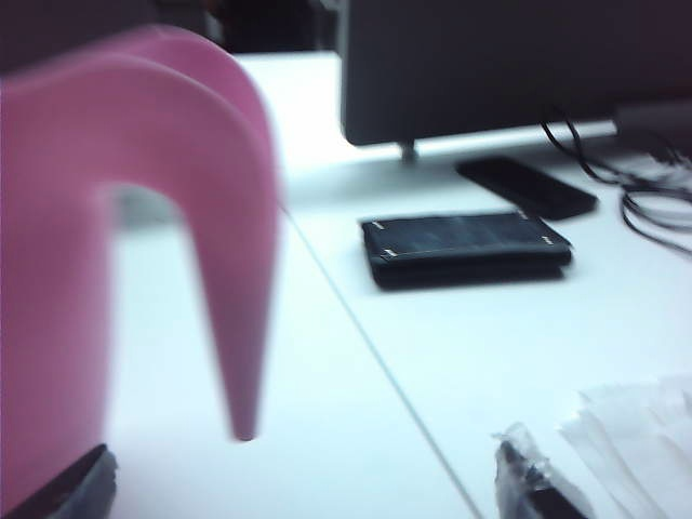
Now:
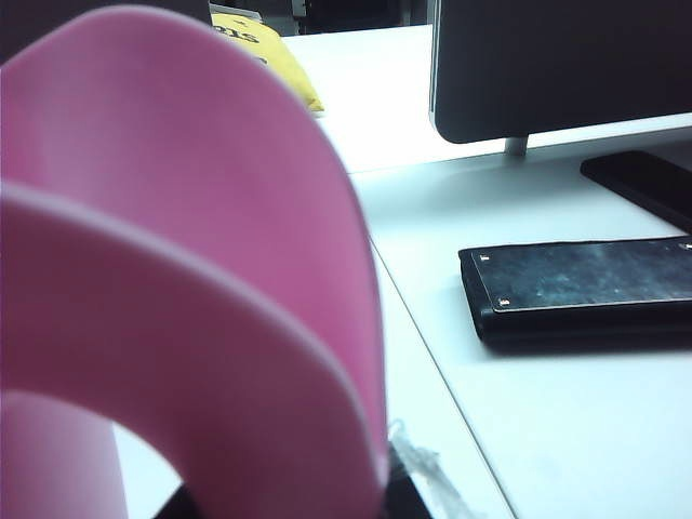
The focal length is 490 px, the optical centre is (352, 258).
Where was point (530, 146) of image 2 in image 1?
[420, 152]
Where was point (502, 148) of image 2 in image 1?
[398, 157]
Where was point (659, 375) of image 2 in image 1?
[497, 300]
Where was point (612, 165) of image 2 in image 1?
[480, 167]
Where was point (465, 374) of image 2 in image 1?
[363, 304]
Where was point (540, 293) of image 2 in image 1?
[416, 246]
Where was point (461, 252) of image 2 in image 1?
[361, 222]
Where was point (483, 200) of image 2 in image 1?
[381, 190]
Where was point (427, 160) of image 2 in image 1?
[337, 163]
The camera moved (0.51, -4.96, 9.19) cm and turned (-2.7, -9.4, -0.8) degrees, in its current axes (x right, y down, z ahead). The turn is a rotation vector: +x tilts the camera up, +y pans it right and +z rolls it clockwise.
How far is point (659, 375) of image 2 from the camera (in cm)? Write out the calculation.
Match in image 1: (497, 300)
Lens distortion: small
Without the rotation = (497, 300) rotated by (2.7, 9.4, 0.8) degrees = (589, 281)
Shift in y = 281 − 375 = -94 px
Pixels from centre = 281 − 258 = 23 px
Depth = (focal length × move down − pixels from centre × move ahead) / shift = (490 × (-4.96) − 23 × 9.19) / (-94) = (-2430.4 − 211.37) / (-94) = -2641.77 / (-94) = 28.1 cm
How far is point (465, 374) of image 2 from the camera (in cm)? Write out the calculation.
Match in image 1: (363, 304)
Lens distortion: small
Without the rotation = (363, 304) rotated by (2.7, 9.4, 0.8) degrees = (444, 282)
Shift in y = 282 − 374 = -92 px
Pixels from centre = 282 − 258 = 24 px
Depth = (focal length × move down − pixels from centre × move ahead) / shift = (490 × (-4.96) − 24 × 9.19) / (-92) = (-2430.4 − 220.56) / (-92) = -2650.96 / (-92) = 28.8 cm
